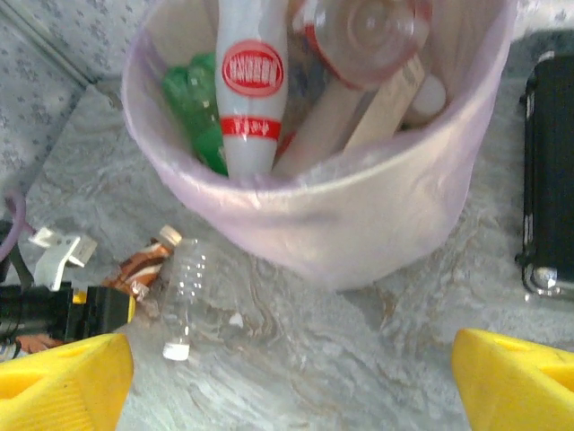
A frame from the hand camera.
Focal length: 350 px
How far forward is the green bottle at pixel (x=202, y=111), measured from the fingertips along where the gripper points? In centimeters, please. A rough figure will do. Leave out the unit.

23

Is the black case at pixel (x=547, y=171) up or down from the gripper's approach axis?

down

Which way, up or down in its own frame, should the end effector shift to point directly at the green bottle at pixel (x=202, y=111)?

up

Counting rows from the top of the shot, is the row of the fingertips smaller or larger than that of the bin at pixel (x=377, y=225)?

larger

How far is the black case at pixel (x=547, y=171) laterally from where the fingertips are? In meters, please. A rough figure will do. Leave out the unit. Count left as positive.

-0.28

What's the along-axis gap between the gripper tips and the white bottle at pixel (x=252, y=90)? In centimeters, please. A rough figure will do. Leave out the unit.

19

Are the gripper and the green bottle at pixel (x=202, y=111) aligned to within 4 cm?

no

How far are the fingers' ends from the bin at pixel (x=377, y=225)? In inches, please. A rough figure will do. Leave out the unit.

5

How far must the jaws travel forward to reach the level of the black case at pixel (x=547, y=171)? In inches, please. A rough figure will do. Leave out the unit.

12

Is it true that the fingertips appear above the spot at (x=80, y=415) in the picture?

yes

